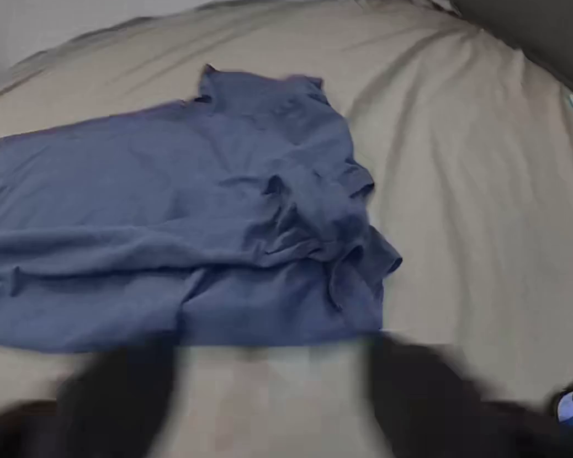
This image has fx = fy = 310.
Answer this for the image: the point at (410, 32) closer to the camera than the point at (152, 264)? Yes or no? Answer: No.
Tell me the distance between the camera and the point at (164, 36). I need it in cm. Answer: That's 72.7 cm.
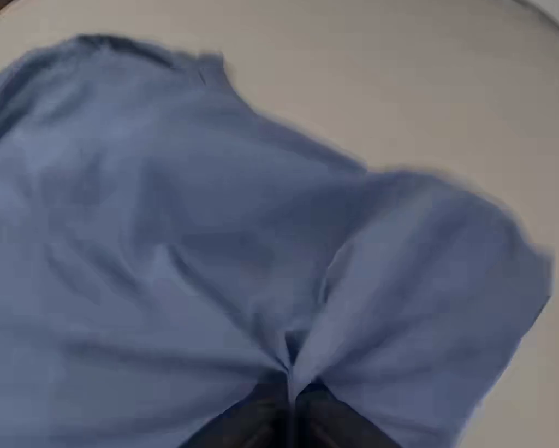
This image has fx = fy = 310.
Answer this for the image: the point at (449, 357) closer to the camera than the point at (486, 109)? Yes or no? Answer: Yes.
Tell me the distance between the camera and the point at (222, 7). I need it in cm. Answer: That's 29.3 cm.
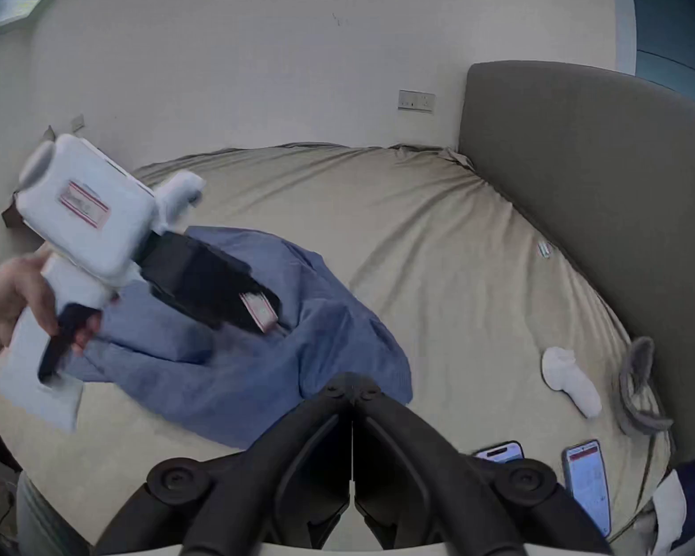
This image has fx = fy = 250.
Answer this for the image: the point at (225, 300) closer to the camera than the point at (389, 164)? Yes or no? Answer: Yes.
Tell me the distance between the camera and the point at (282, 157). I need it in cm. Answer: That's 100.0 cm.
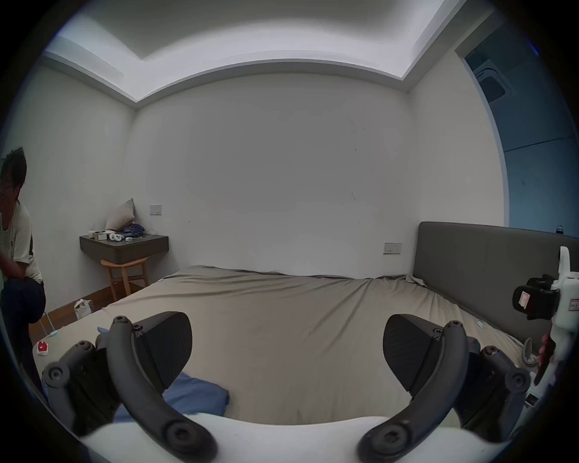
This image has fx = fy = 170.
Answer this for the image: the point at (350, 360) closer to the camera than the point at (389, 188)? Yes or no? Answer: Yes.
Tell me the distance between the camera and the point at (303, 157). I need it in cm. Answer: That's 124.6 cm.
